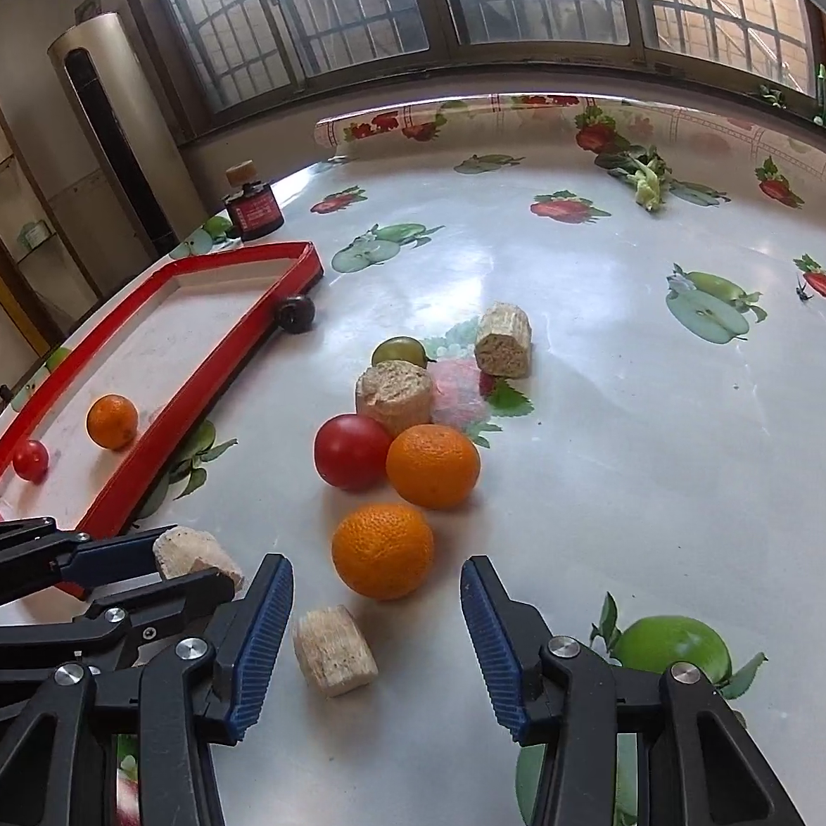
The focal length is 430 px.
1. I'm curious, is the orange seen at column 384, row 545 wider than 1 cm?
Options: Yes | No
Yes
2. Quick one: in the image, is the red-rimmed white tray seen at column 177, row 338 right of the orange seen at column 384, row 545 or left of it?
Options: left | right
left
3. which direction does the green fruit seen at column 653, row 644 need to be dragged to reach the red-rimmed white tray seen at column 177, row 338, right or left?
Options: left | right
left
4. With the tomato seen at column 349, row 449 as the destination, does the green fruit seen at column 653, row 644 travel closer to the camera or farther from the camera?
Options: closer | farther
farther
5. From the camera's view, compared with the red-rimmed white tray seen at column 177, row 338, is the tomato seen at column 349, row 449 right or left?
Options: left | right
right
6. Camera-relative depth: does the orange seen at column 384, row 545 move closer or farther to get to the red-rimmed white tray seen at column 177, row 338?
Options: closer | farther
farther
